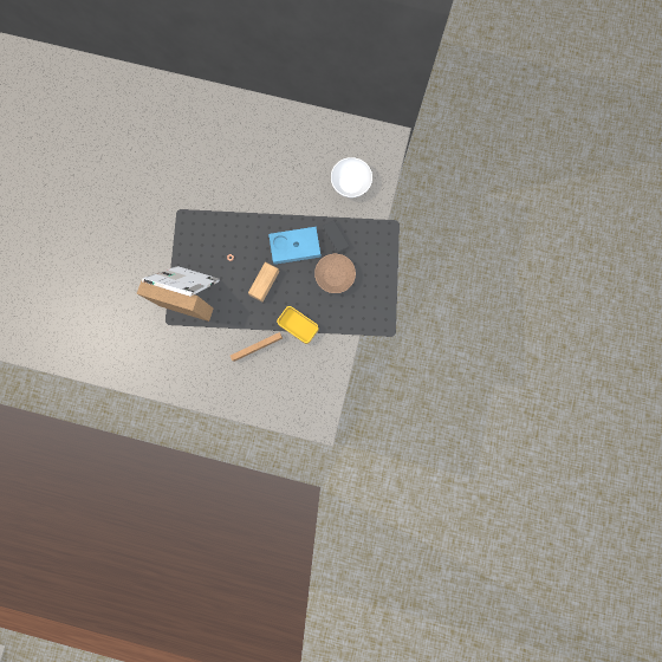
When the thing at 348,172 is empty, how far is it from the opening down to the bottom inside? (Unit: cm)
2.4
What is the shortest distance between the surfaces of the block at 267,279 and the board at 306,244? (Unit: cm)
0.9
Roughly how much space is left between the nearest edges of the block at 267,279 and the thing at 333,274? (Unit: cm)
7.9
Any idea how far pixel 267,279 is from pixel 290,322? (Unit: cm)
10.4
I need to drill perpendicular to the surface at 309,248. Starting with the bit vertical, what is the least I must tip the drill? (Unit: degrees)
1
